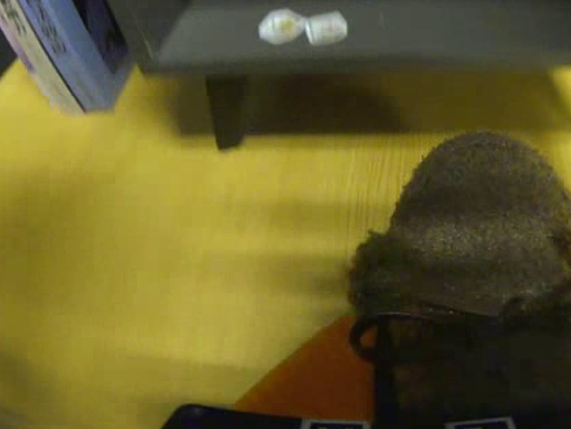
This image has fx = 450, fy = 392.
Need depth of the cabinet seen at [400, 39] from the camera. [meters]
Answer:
about 0.247 meters
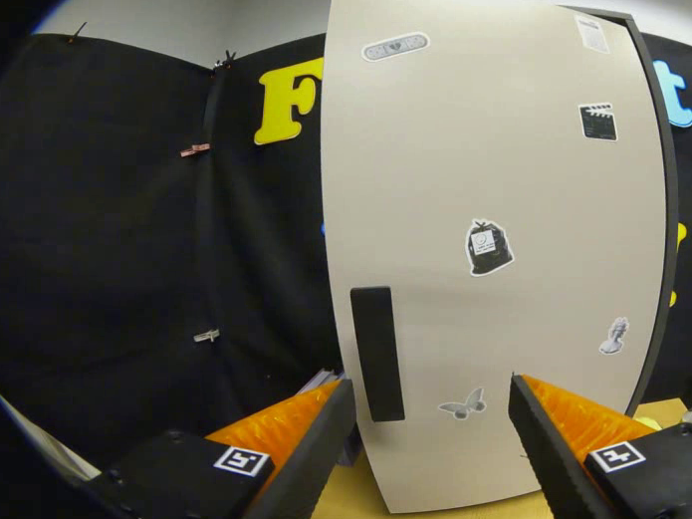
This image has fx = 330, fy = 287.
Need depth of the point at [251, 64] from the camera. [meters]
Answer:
about 0.991 meters
